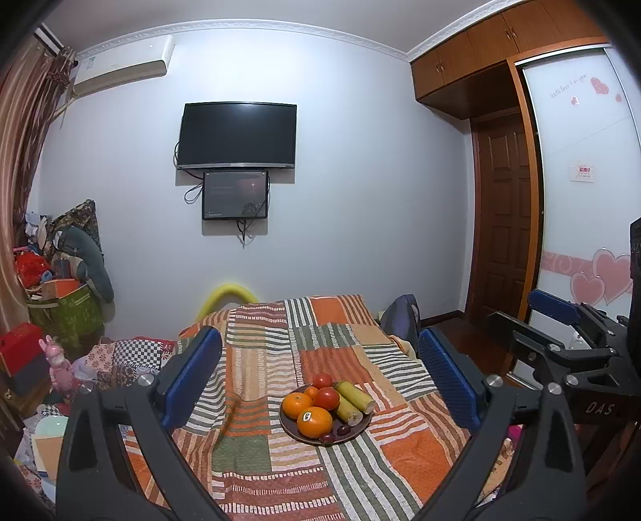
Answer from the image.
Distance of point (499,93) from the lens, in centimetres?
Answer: About 118 cm
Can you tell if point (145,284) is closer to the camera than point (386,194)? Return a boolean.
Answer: True
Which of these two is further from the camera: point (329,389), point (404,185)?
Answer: Point (404,185)
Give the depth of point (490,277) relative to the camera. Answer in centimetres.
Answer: About 185 cm
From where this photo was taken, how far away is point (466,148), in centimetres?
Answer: About 197 cm
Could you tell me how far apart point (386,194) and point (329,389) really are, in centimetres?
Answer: About 157 cm
